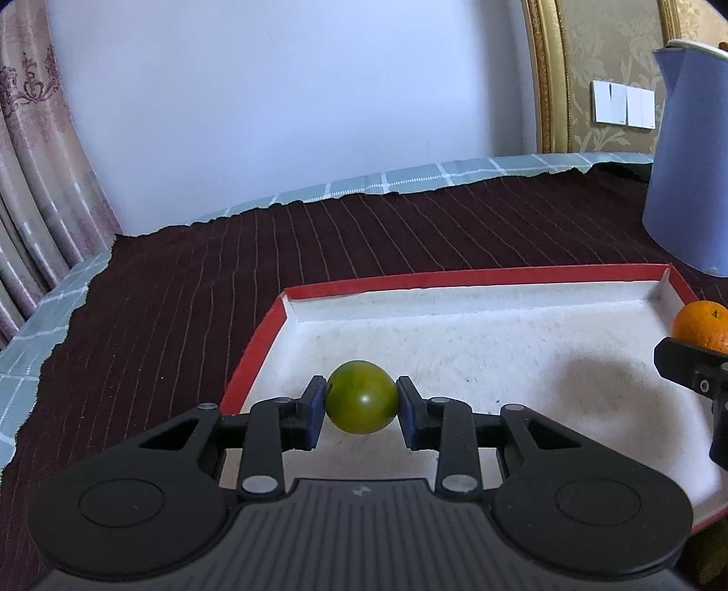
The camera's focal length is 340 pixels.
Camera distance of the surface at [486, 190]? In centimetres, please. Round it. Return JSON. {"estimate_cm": 40}
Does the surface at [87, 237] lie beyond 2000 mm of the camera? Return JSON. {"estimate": false}
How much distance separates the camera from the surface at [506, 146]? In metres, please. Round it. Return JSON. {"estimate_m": 0.68}
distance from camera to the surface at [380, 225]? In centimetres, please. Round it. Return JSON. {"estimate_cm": 37}
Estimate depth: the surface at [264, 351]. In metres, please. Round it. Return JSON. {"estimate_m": 0.22}
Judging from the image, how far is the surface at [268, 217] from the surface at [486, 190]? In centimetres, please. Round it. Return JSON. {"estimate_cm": 30}
